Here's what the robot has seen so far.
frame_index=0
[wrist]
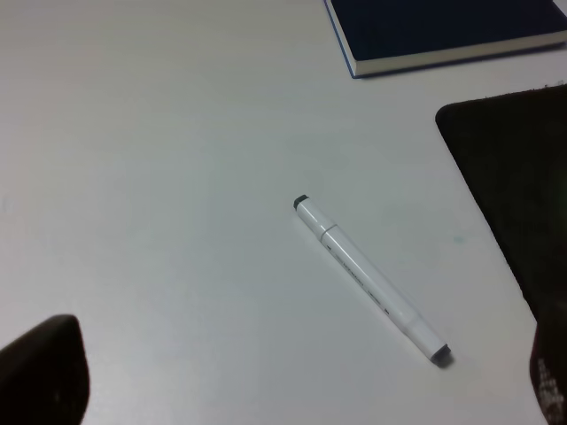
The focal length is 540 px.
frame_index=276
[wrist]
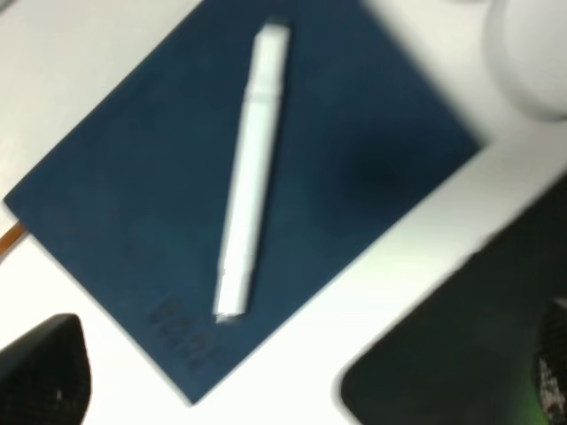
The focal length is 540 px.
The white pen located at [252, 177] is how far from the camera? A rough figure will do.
296 millimetres
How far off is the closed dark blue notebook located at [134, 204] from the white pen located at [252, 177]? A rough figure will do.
71 millimetres
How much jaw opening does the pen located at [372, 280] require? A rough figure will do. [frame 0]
17 millimetres
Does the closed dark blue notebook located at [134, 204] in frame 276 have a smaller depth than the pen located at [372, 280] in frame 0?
Yes
